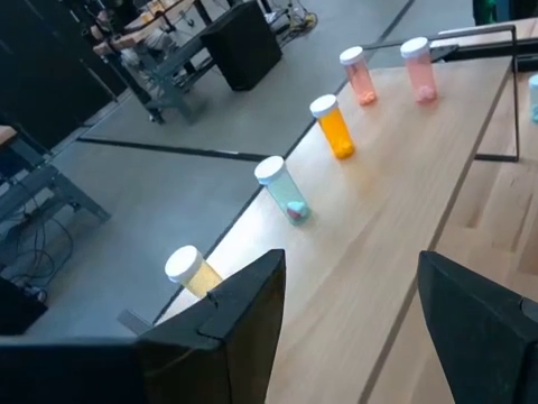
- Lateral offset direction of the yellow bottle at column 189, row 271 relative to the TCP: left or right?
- left
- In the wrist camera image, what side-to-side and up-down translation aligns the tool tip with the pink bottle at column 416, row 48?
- 77 millimetres right and 78 millimetres up
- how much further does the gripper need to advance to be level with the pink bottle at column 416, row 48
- 285 millimetres
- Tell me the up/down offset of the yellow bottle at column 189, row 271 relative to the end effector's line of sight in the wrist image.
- 73 millimetres down
